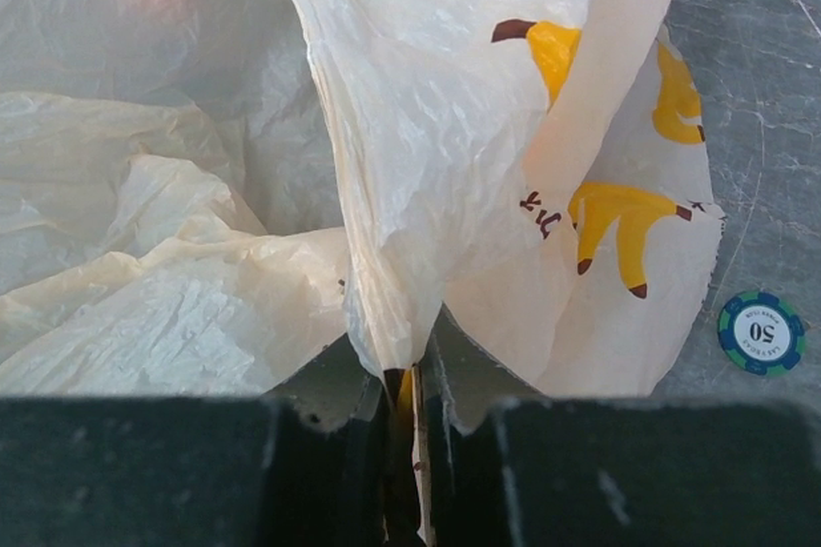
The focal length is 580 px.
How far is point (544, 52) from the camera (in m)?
0.110
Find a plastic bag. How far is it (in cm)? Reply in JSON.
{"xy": [236, 121], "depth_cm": 31.2}
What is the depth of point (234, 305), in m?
0.171
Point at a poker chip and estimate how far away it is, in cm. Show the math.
Location: (760, 321)
Opposite edges: (719, 334), (804, 334)
Apparent size = 804 - 719 = 85 px
Actual size ≈ 4.0 cm
Distance from the camera = focal length * actual size / apparent size = 580 * 4.0 / 85 = 27.3 cm
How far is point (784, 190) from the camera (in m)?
0.298
